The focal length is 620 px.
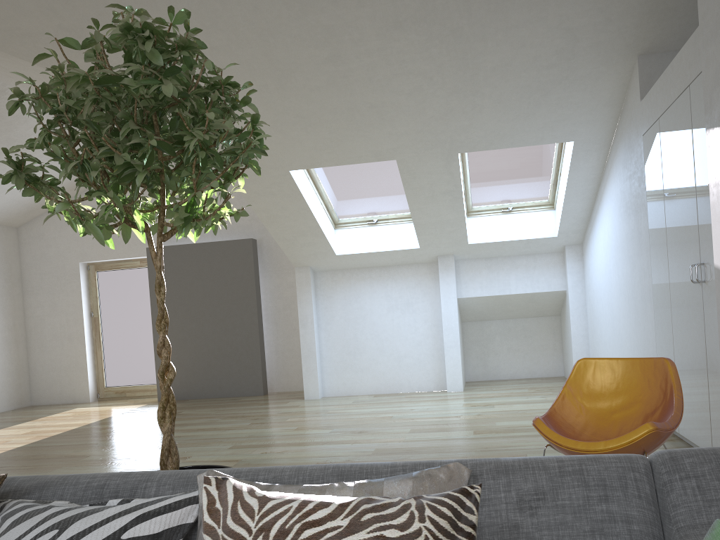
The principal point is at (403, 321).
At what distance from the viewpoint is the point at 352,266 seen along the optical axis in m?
8.06

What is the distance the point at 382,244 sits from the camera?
767 centimetres

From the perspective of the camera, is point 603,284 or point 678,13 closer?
point 678,13

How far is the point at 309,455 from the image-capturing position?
476 cm

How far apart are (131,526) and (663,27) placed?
4.71 meters

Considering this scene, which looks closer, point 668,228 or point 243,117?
point 243,117

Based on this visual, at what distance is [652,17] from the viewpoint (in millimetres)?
4371

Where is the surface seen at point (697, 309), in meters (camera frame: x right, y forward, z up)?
(1.77, 3.75, 0.08)

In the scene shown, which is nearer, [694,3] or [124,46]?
[124,46]

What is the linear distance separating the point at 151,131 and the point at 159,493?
3.22 ft

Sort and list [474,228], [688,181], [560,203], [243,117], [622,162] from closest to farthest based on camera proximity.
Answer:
[243,117] < [688,181] < [622,162] < [560,203] < [474,228]

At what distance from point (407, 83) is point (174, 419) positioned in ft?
12.3

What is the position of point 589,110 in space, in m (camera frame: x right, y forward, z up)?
(1.58, 5.28, 1.79)

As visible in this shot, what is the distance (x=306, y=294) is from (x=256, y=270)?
50.8 inches

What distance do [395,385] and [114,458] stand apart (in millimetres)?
3716

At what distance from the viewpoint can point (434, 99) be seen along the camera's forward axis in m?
5.12

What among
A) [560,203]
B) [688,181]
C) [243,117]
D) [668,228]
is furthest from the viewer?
[560,203]

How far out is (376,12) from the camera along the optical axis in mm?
4287

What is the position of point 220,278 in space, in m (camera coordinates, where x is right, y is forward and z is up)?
(-2.61, 8.92, 0.61)

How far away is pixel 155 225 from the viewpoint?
2.12m

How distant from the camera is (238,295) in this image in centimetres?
890

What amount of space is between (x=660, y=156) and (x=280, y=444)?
3.68 meters

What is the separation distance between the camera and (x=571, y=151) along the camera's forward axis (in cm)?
584
